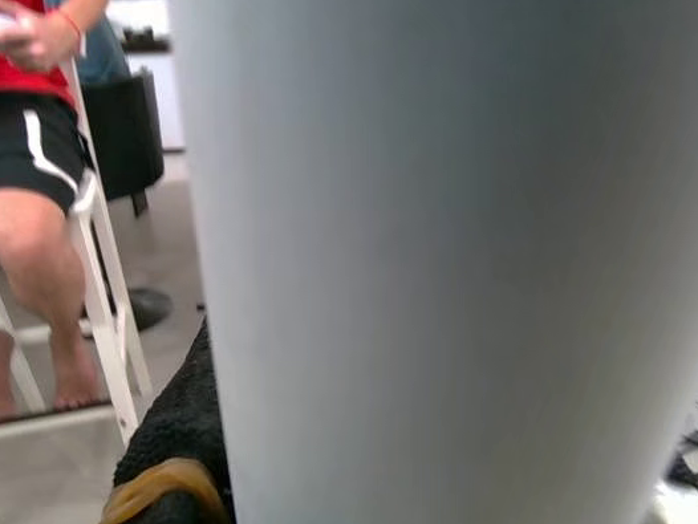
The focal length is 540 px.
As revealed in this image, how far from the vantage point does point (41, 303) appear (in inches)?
32.93

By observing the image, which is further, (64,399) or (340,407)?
(64,399)

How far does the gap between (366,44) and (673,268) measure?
0.033m

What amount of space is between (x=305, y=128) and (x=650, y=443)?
1.80 inches

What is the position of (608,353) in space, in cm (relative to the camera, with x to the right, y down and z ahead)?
(2.4, 0.8, 5.0)

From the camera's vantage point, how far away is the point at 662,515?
0.065 meters

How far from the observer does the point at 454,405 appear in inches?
1.97

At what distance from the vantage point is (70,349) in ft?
3.154

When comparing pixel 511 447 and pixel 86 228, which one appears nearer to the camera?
pixel 511 447

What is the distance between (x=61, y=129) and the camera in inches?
35.60

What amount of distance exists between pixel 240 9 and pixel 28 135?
38.37 inches

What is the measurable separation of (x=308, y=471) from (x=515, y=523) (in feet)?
0.068

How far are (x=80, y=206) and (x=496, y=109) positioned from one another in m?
0.954

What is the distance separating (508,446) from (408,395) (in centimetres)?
1.1

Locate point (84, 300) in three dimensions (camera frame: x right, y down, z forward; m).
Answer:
(-0.463, 0.067, 0.918)

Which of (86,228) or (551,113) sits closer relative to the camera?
(551,113)

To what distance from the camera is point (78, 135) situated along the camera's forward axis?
940 mm

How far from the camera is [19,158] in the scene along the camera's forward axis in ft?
2.709

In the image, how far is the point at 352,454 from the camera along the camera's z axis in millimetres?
51

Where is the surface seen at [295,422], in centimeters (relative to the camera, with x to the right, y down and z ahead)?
(-0.5, 1.6, 5.2)

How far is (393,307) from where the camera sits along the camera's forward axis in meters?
0.048
